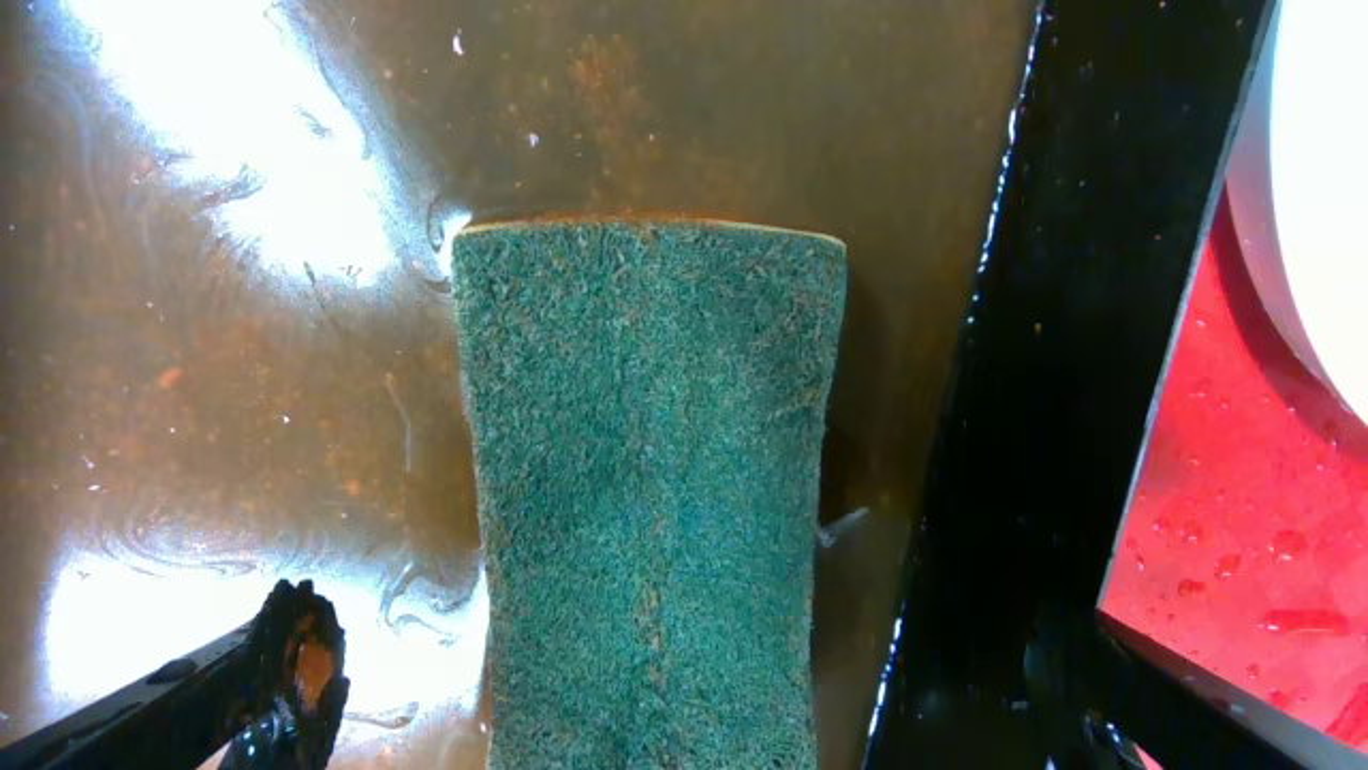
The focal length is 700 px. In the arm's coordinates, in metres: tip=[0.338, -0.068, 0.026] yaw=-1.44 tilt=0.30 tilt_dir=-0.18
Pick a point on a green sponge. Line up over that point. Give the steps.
Green sponge: at (653, 495)
Spot straight below the gripper: (676, 613)
Error right in the picture ≈ -0.004 m
Error up in the picture ≈ 0.019 m
Picture right, in the arm's axes = (cos(yaw), sin(yaw)) = (cos(-1.44), sin(-1.44)) = (0.130, -0.991)
Picture up, in the arm's axes = (-sin(yaw), cos(yaw)) = (0.991, 0.130)
Move = error right × picture right + error up × picture up = -0.004 × (0.130, -0.991) + 0.019 × (0.991, 0.130) = (0.018, 0.006) m
Goal = tip + move = (0.338, -0.068) + (0.018, 0.006) = (0.356, -0.062) m
Length of the move = √(0.018² + 0.006²) = 0.019 m
Lined up already (within 0.02 m)? 0.019 < 0.02, so yes
